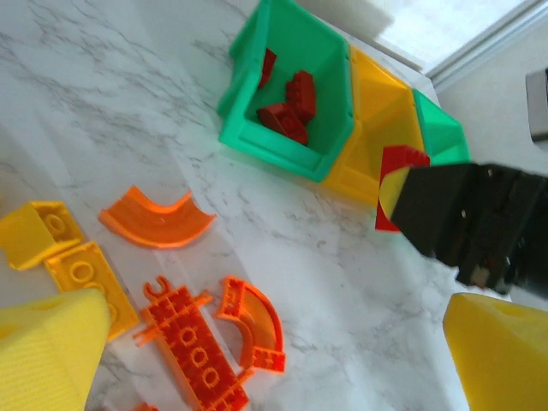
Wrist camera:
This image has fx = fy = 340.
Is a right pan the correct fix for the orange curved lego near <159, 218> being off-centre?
no
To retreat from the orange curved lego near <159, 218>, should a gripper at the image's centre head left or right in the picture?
right
